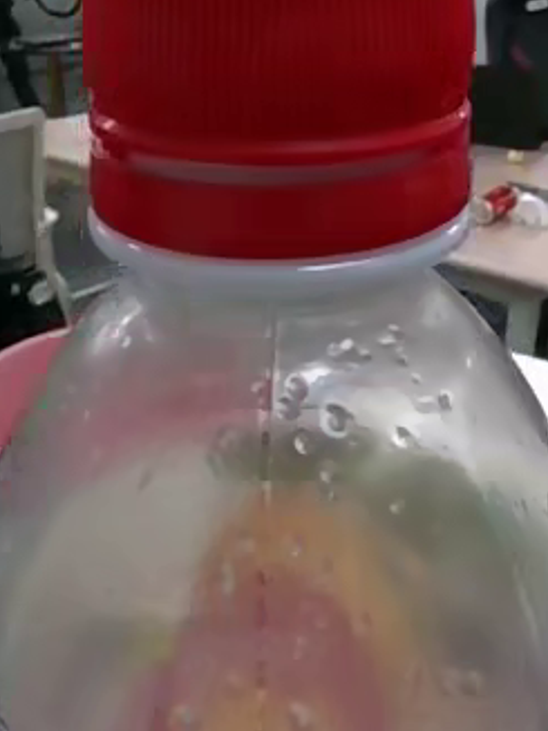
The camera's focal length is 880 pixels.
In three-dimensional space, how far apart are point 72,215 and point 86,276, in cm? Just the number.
80
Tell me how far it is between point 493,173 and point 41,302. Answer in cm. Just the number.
149
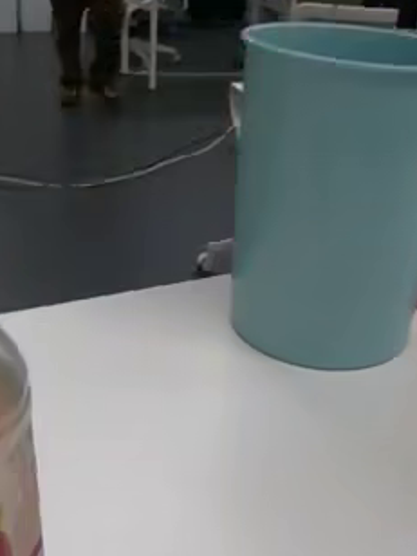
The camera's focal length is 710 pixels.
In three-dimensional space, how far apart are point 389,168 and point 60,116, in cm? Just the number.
430
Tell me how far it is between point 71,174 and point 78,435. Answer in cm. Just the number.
318
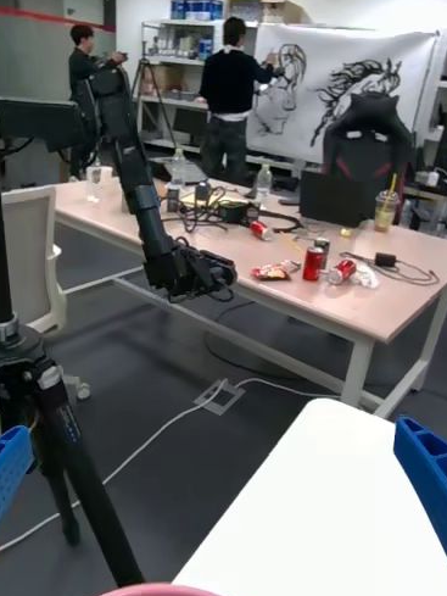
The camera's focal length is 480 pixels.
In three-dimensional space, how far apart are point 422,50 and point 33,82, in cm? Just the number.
535
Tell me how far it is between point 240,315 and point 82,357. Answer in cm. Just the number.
101
